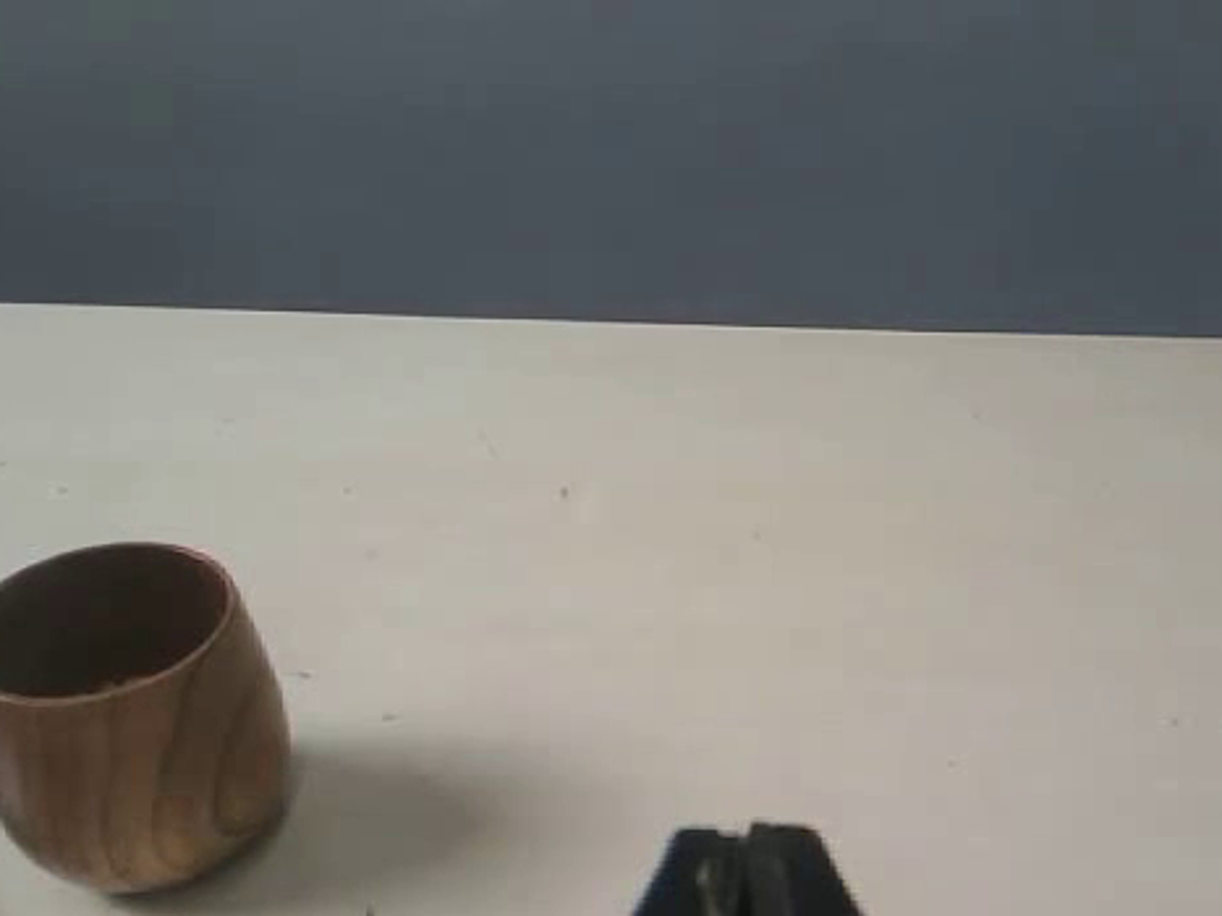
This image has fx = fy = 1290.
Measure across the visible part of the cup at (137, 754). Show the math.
Physical size ≈ 9.4 cm
Edges: (70, 552), (180, 882)
Size in the image = sqrt((180 - 70)^2 + (882 - 552)^2) = 348 px
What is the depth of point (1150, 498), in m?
0.55
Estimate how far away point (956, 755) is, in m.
0.41
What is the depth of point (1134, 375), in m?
0.65
